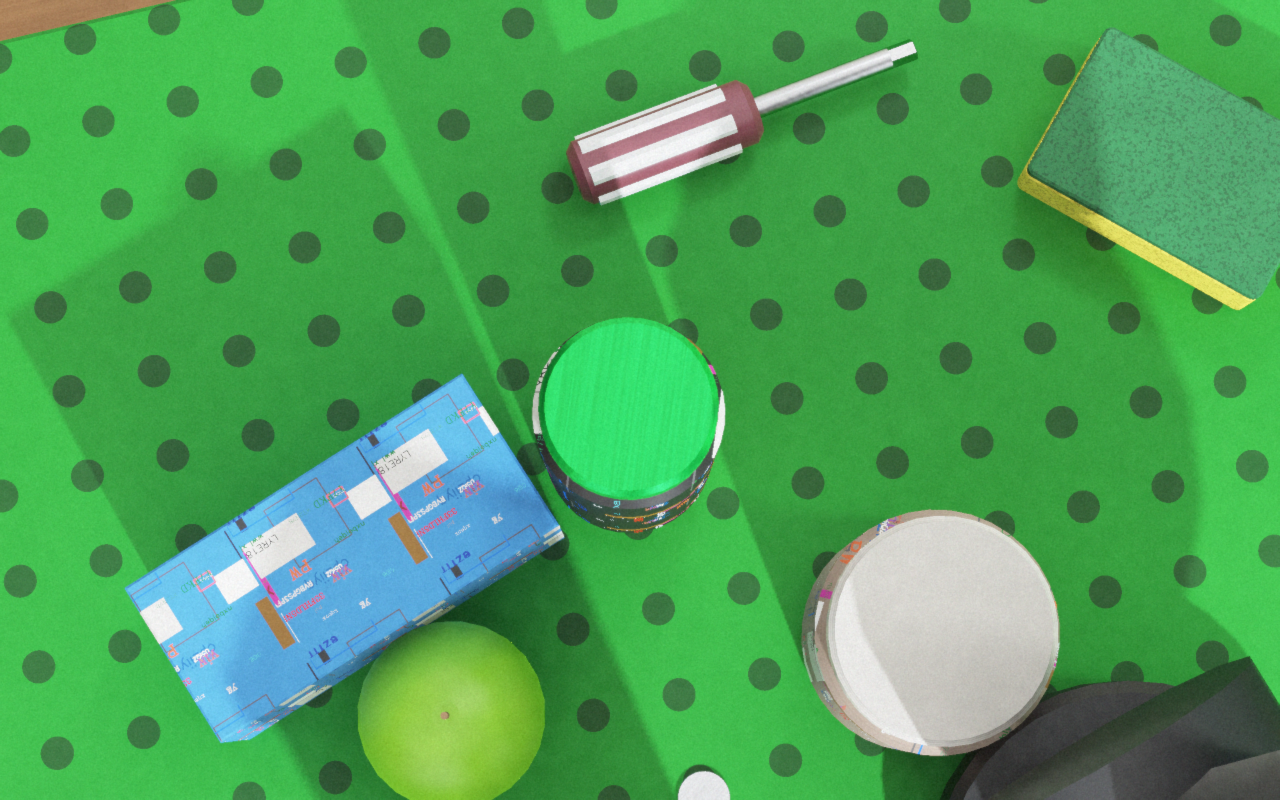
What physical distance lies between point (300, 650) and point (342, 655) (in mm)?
14

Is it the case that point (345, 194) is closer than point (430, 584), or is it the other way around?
point (430, 584)

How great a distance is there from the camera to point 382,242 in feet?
3.315

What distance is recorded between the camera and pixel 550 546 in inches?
39.28

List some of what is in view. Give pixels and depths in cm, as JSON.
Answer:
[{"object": "sponge", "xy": [1166, 168], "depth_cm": 98.1}, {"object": "jar", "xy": [628, 423], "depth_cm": 84.9}]

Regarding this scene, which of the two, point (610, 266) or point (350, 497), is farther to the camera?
point (610, 266)

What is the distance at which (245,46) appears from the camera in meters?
1.018

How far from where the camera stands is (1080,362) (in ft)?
3.302

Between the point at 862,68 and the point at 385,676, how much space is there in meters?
0.278

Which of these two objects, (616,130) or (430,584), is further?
(616,130)

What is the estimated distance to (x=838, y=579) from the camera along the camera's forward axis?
35.81 inches

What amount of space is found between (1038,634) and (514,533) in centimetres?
17.7

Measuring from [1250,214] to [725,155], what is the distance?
0.616 feet

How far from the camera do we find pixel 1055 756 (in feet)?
2.937

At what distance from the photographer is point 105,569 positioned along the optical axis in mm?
997

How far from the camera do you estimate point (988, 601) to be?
89.9cm

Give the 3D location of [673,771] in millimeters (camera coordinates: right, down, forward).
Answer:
(12, 133, 990)

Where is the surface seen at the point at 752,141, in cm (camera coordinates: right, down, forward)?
(4.1, -9.3, 99.8)
